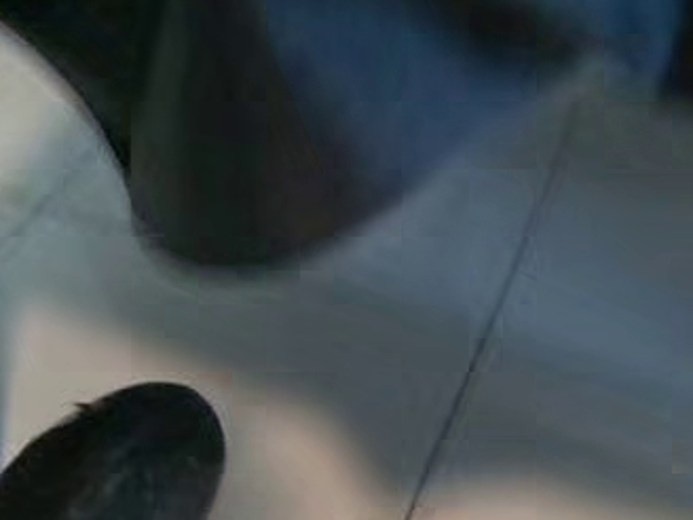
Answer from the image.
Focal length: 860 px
| camera depth of the surface at (216, 459) (mm) | 103 |
| distance camera to the surface at (531, 318) (mm) | 889 |
| proximity winner the surface at (343, 322) vs the surface at (119, 510) | surface at (119, 510) |
| the surface at (1, 438) range from camera (mm) | 804 |
| depth to the surface at (565, 387) (mm) | 837 |
| the surface at (567, 307) depth value (mm) | 892 |
| spatial distance the surface at (119, 510) to the surface at (567, 307) (mm) | 857 |
| the surface at (343, 322) to the surface at (216, 459) straight line (mm) | 802 |
